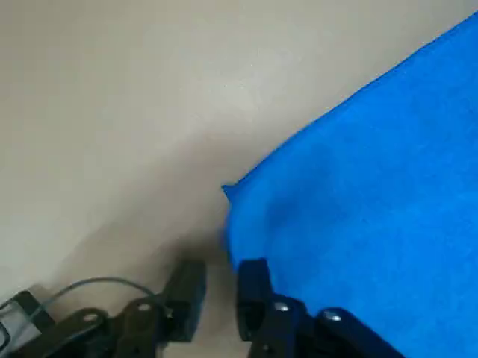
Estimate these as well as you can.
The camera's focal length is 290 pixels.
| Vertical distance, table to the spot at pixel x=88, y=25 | 0.0 centimeters |
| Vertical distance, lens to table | 21.5 centimeters |
